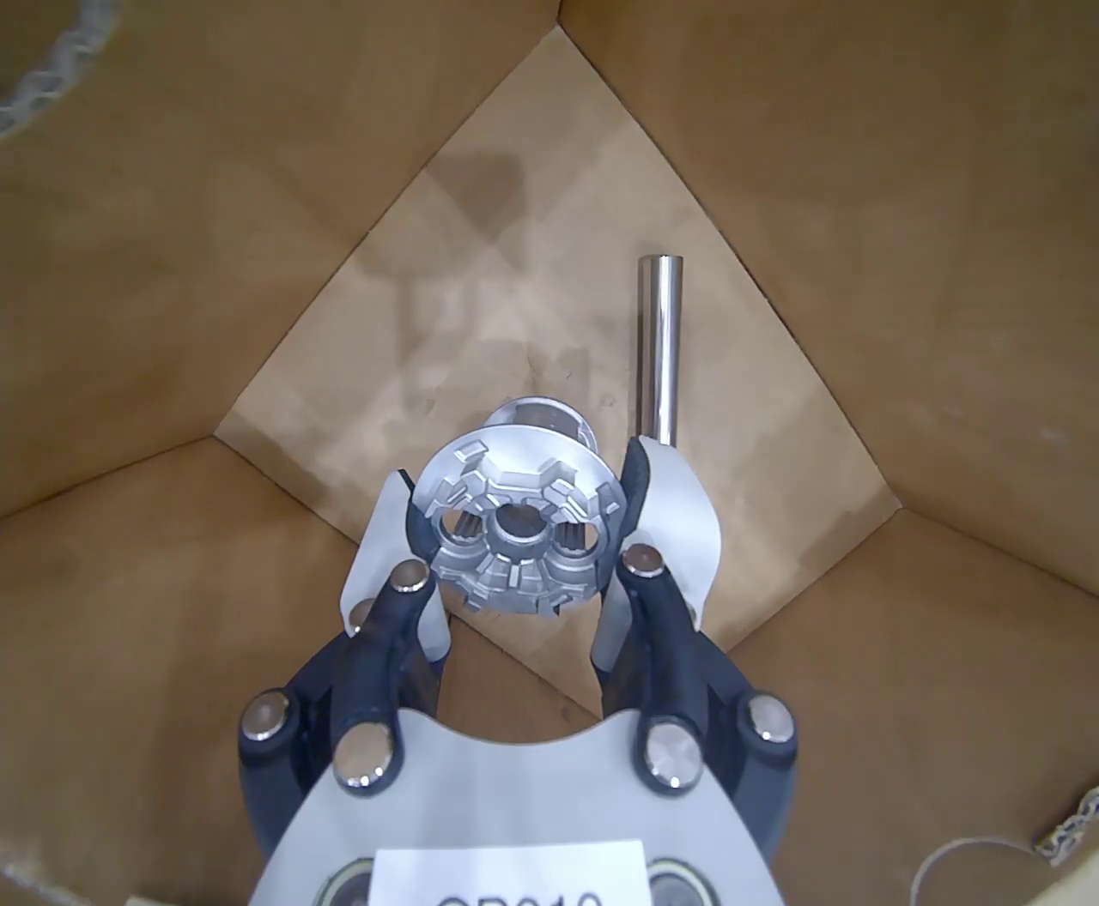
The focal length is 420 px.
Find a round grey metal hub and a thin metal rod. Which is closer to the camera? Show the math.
Round grey metal hub: at (528, 480), depth ≈ 10.6 cm
Thin metal rod: at (658, 272), depth ≈ 17.7 cm
Comparison: 10.6 < 17.7
Closer to the camera: round grey metal hub
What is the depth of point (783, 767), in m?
0.068
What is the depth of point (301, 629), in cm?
15.6
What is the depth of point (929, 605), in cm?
19.5
